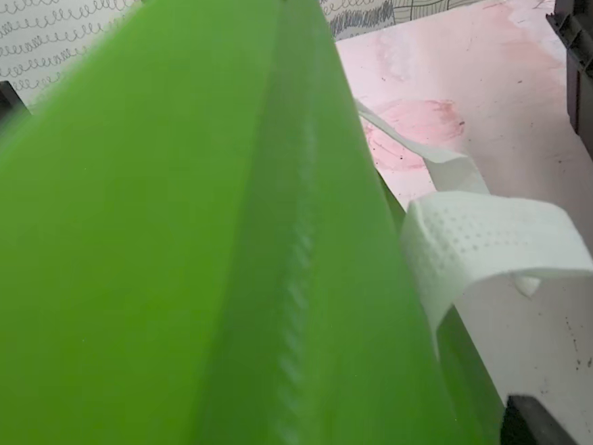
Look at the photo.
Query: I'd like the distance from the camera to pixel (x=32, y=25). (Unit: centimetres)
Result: about 70.7 centimetres
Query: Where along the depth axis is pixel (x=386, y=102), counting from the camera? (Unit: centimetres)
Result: about 50.4 centimetres
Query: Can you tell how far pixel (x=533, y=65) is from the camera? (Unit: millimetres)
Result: about 460 millimetres
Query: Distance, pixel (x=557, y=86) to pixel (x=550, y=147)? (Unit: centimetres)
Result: about 9.4 centimetres
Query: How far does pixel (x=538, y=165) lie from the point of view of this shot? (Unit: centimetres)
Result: about 36.8 centimetres
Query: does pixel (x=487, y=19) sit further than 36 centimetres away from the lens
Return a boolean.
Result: true
